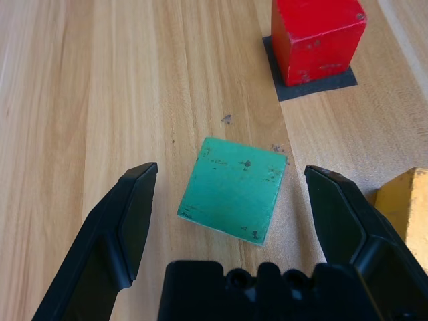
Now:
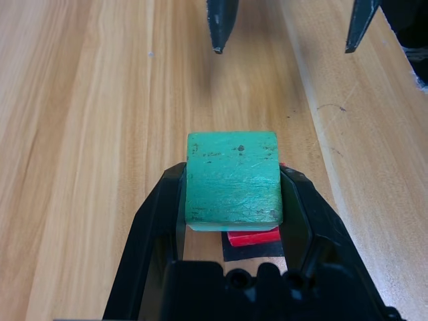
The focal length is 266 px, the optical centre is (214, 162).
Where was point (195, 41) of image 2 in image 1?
out of view
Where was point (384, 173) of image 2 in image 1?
out of view
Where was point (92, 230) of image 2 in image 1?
[137, 95]
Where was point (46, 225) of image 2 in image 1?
[90, 98]
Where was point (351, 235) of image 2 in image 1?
[413, 56]
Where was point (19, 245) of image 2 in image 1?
[67, 118]
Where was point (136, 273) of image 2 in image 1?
on the gripper
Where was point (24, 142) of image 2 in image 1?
[55, 35]
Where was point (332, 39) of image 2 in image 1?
out of view
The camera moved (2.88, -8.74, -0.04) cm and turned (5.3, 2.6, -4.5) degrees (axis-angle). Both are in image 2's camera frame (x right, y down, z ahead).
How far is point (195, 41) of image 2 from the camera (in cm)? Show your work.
Match in image 1: out of view, so can't triangulate
Depth: about 27.4 cm
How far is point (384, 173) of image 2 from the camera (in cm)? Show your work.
Match in image 1: out of view, so can't triangulate
Depth: about 18.6 cm
